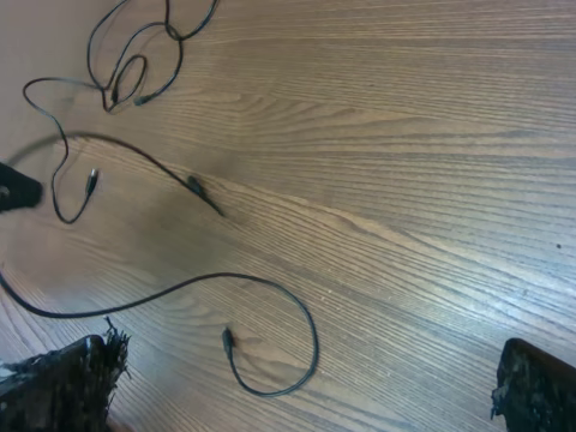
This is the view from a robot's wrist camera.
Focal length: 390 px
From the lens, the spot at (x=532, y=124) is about 34.1 centimeters away.
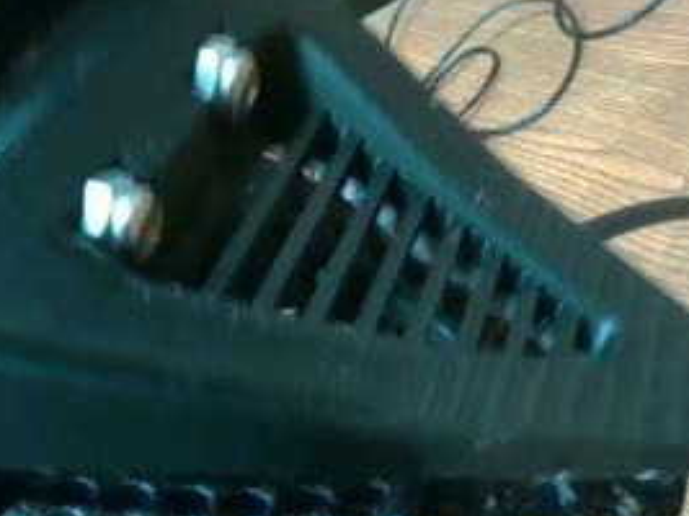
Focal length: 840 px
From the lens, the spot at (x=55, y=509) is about 9.2 centimeters away.
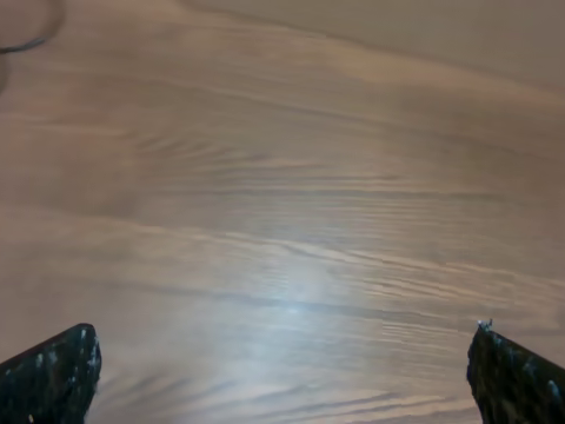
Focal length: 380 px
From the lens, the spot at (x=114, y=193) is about 45.9 centimeters away.
